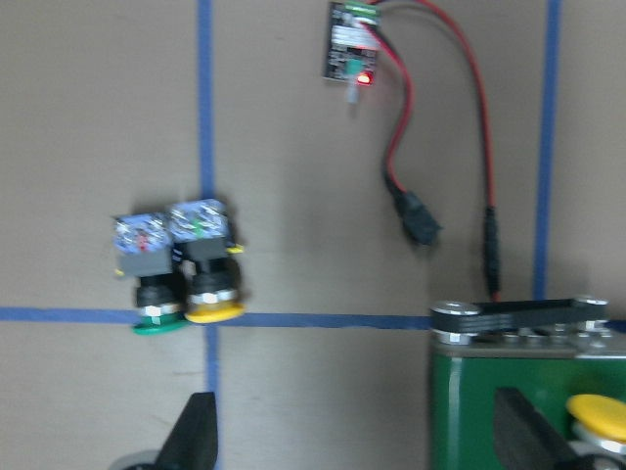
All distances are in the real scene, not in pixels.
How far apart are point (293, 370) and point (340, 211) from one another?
0.12m

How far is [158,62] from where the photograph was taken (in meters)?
0.31

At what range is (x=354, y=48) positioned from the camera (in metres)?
0.31

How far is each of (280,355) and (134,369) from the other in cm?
10.6

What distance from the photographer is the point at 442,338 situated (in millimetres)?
267

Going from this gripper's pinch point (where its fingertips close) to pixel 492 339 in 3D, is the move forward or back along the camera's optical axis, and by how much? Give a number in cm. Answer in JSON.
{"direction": "forward", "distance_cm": 11.4}

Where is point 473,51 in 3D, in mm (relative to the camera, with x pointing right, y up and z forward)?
(111, 130, 317)

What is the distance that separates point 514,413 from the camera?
0.421ft

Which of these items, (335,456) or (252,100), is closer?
(252,100)

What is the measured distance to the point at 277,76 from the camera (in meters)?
0.31

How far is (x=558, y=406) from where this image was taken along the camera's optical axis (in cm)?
26.7

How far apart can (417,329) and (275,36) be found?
230 millimetres

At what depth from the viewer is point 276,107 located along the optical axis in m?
0.32

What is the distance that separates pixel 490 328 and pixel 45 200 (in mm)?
305

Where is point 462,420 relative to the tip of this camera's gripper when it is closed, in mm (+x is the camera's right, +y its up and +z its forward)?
(73, -50, 105)

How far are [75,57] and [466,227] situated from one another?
29.6cm

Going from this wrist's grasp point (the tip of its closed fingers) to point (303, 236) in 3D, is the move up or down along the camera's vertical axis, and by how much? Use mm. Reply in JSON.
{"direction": "up", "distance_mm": 58}

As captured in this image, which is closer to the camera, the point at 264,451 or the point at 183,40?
the point at 183,40

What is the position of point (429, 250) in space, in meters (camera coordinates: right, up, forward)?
(0.083, -0.010, 0.328)

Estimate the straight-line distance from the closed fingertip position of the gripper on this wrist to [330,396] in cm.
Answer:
18.5

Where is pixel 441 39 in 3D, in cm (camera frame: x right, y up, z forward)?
(8.8, 13.7, 31.5)

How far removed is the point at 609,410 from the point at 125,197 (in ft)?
1.08

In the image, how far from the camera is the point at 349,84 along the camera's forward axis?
1.029ft

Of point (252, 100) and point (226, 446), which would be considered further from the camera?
point (226, 446)

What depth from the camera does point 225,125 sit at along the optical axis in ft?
1.03
